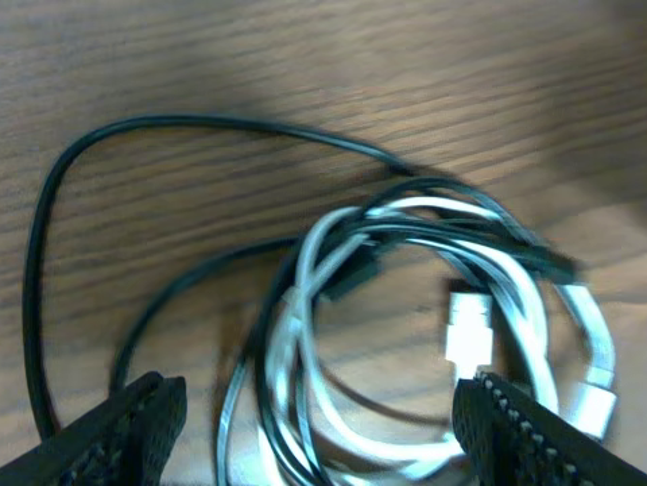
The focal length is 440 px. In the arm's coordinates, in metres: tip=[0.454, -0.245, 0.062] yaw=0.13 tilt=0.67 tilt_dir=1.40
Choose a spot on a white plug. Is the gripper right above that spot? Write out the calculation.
White plug: pixel (468, 328)
Where the gripper would land: (280, 369)
Offset right in the image ≈ 0.074 m
Offset up in the image ≈ 0.015 m
Image right, in the arm's axes = (cos(yaw), sin(yaw)) = (cos(0.13), sin(0.13)) = (0.992, 0.130)
Image up, in the arm's axes = (-sin(yaw), cos(yaw)) = (-0.130, 0.992)
Move = offset right · image right + offset up · image up = 0.074 · (0.992, 0.130) + 0.015 · (-0.130, 0.992) = (0.071, 0.025) m
Target = tip + move = (0.454, -0.245) + (0.071, 0.025) = (0.525, -0.220) m
Distance to move = √(0.071² + 0.025²) = 0.075 m
Lined up (within 0.02 m)? 0.075 ≥ 0.02, so no
